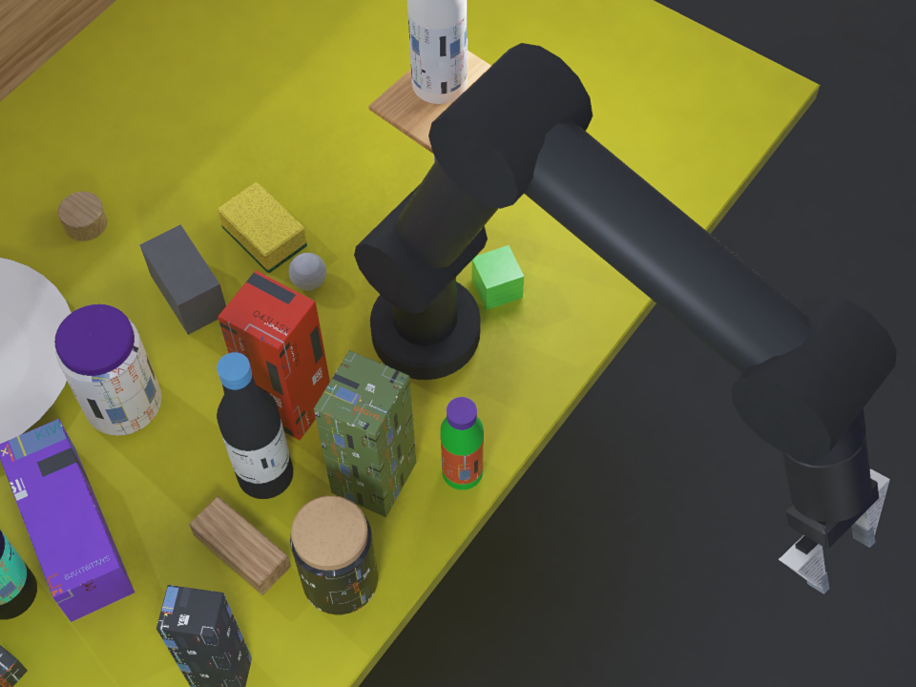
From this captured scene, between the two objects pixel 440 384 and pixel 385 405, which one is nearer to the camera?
pixel 385 405

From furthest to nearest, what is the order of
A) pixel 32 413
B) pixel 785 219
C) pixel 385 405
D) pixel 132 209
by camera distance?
pixel 785 219 > pixel 132 209 > pixel 32 413 > pixel 385 405

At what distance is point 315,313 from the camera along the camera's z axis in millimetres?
1386

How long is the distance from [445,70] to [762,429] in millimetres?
498

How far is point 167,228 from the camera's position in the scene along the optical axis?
1.657m

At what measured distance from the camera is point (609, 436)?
90.49 inches

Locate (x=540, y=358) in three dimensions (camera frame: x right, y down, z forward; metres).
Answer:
(0.092, 0.016, 1.563)

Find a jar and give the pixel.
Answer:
(334, 554)

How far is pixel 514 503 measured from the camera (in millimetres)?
2240

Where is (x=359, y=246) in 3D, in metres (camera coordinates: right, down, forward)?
(-0.098, -0.097, 1.403)

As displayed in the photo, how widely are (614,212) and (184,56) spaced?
2.828 feet

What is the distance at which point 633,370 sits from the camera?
7.744 feet

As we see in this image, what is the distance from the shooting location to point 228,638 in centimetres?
127.6

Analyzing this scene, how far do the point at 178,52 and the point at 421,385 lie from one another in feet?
1.899

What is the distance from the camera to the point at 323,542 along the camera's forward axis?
4.308ft

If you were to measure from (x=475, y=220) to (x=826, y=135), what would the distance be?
59.94 inches

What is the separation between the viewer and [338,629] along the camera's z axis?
140.8 cm

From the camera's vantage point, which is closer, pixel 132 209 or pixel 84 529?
pixel 84 529
